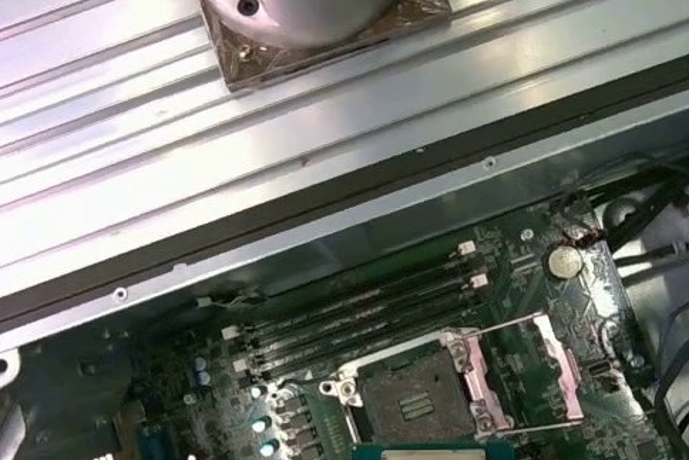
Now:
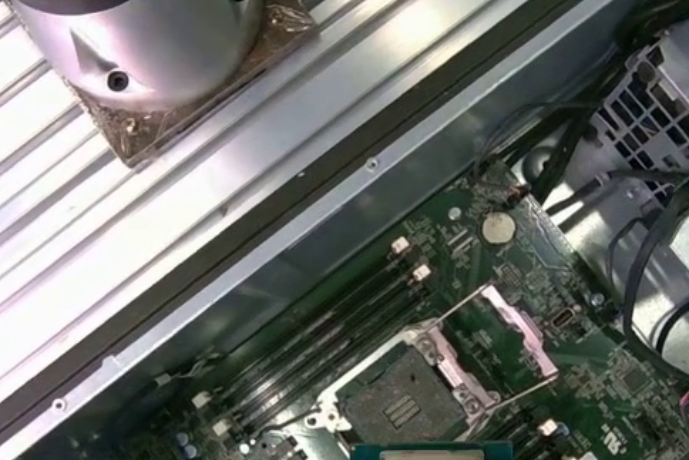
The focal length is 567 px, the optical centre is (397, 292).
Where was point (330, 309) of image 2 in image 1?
[379, 287]
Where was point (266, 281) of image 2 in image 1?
[338, 242]
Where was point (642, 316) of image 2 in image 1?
[674, 392]
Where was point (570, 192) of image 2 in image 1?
[642, 251]
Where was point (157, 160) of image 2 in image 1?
[257, 92]
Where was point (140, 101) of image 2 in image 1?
[260, 32]
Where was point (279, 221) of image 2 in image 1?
[384, 188]
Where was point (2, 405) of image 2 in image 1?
[68, 276]
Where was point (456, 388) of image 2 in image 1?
[475, 401]
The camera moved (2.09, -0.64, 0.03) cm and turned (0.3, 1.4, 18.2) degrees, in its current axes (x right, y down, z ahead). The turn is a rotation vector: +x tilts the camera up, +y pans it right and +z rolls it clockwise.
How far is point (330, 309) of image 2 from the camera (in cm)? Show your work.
Match in image 1: (379, 287)
Lens distortion: small
Without the rotation = (379, 287) rotated by (-0.3, -1.4, -18.2) degrees = (365, 298)
Shift in x = 365 − 330 = 35 px
Pixels from centre = 365 − 397 = -32 px
Depth = (focal length × move right − pixels from centre × move ahead) / shift = (567 × 2.09 − (-32) × 0.03) / 35 = (1185.03 − (-0.96)) / 35 = 1185.99 / 35 = 33.9 cm
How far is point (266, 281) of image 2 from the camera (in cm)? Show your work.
Match in image 1: (338, 242)
Lens distortion: small
Without the rotation = (338, 242) rotated by (-0.3, -1.4, -18.2) degrees = (312, 268)
Shift in x = 312 − 266 = 46 px
Pixels from centre = 312 − 397 = -85 px
Depth = (focal length × move right − pixels from centre × move ahead) / shift = (567 × 2.09 − (-85) × 0.03) / 46 = (1185.03 − (-2.55)) / 46 = 1187.58 / 46 = 25.8 cm
